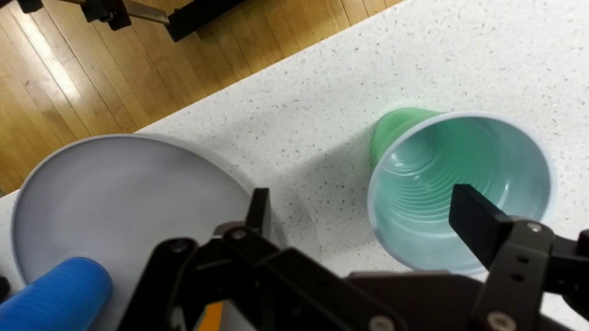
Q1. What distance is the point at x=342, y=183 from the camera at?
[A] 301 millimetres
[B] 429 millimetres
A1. [A] 301 millimetres

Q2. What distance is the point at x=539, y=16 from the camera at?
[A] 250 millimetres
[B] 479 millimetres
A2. [A] 250 millimetres

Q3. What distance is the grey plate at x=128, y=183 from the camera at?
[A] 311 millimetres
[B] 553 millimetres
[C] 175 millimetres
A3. [A] 311 millimetres

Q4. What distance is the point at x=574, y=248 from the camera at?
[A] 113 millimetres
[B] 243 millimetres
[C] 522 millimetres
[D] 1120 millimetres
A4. [A] 113 millimetres

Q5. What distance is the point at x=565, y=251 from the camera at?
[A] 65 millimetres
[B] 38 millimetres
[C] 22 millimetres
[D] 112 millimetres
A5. [D] 112 millimetres

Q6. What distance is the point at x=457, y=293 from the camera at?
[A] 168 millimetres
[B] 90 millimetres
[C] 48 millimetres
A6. [B] 90 millimetres

